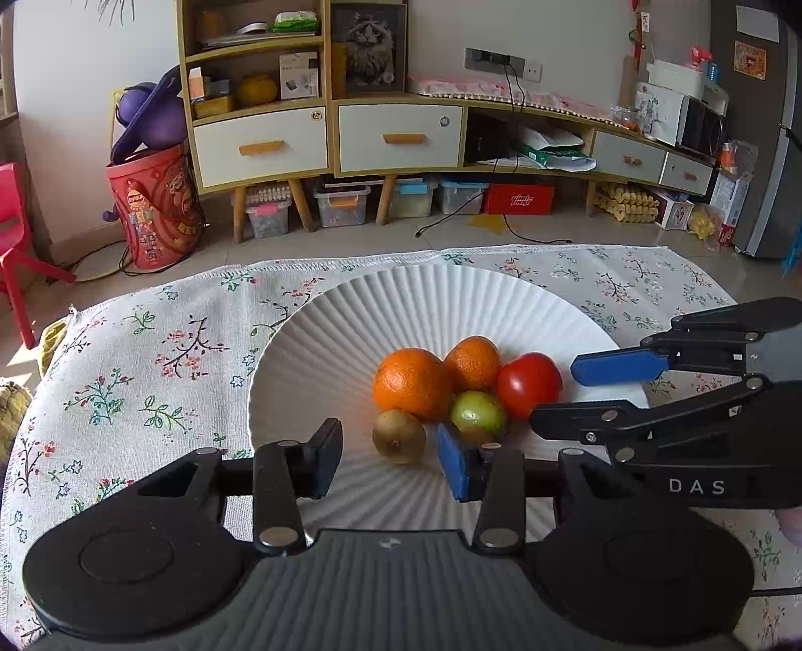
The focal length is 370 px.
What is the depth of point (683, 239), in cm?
131.7
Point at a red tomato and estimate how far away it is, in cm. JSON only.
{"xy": [529, 384], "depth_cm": 17.8}
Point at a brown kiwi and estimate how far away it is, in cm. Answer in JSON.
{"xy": [399, 436], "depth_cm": 16.7}
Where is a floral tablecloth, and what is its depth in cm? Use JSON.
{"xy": [151, 361], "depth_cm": 22.3}
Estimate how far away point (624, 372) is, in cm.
16.2
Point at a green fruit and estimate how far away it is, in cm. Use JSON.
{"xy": [479, 413], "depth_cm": 17.8}
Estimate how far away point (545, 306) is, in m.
0.231
